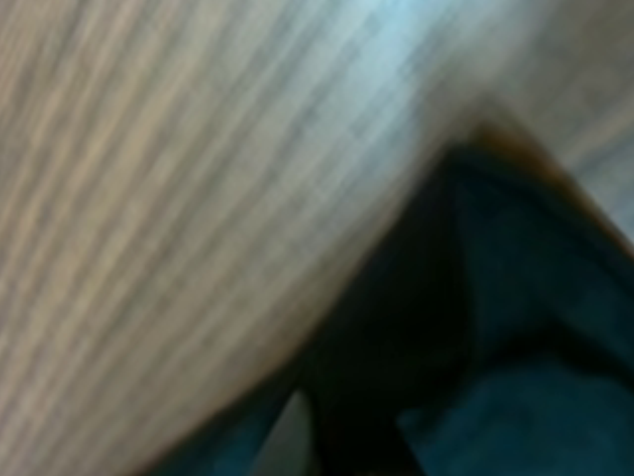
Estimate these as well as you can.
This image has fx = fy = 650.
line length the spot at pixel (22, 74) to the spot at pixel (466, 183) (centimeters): 13
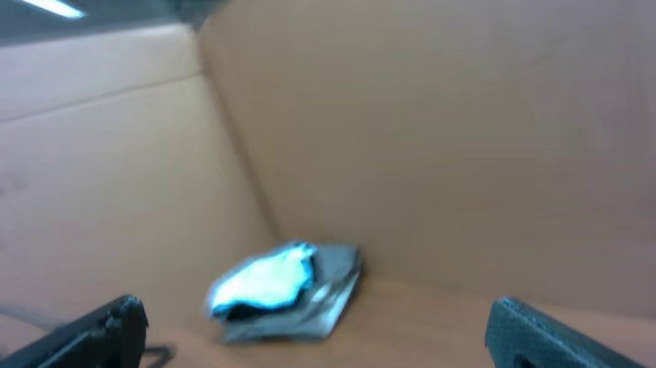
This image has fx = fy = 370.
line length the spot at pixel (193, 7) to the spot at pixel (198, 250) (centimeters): 70
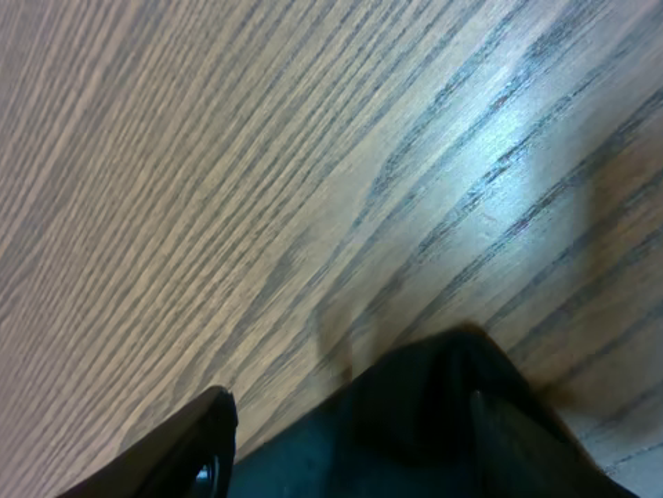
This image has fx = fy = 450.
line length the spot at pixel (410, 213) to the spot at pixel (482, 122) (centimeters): 3
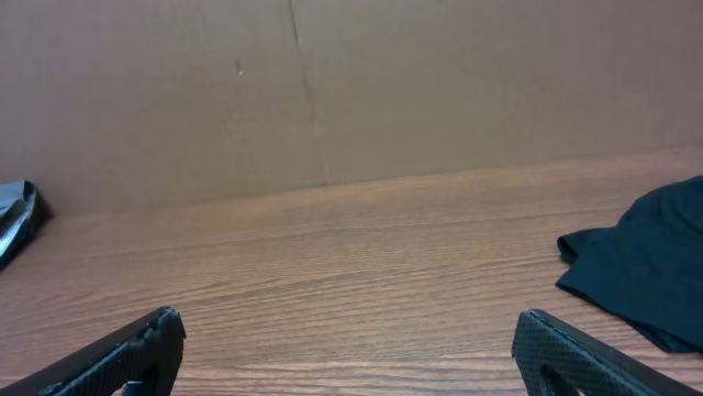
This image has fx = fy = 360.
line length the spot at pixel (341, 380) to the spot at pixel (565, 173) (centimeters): 46
